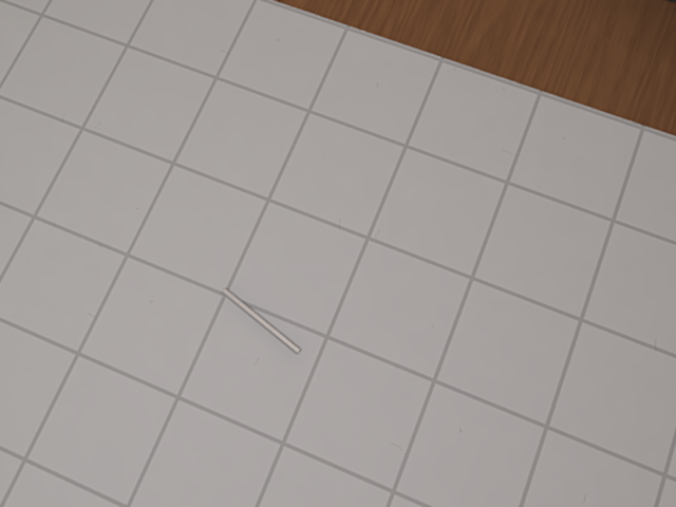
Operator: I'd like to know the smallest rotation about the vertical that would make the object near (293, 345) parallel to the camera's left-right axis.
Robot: 39°
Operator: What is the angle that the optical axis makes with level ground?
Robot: 73°
